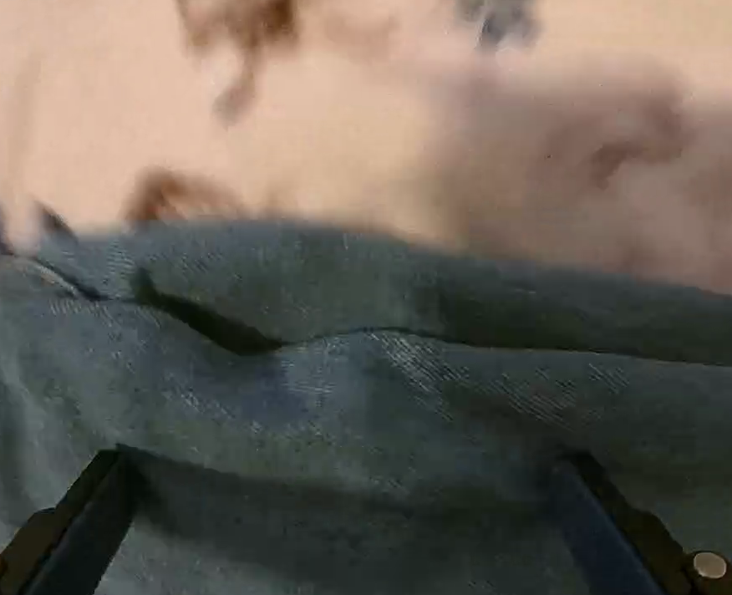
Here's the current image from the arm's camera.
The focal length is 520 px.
Would point <363, 267> be more than 6 centimetres from the camera in this shot? Return JSON. -> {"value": true}
How far does point <505, 84> lie from the point of view of this shot, in cm? Return JSON. -> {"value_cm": 11.6}
Distance of point <614, 525> from the lens, in cm? Return JSON. -> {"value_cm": 7.9}
Which is at less depth: point <263, 121> or point <694, 454>? Return JSON. -> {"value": "point <694, 454>"}
In this picture, how far from the camera is point <448, 389>, in cm? Return JSON. -> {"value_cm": 10.6}
Check: point <320, 146> nearer than 7 centimetres to camera? Return JSON. -> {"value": false}
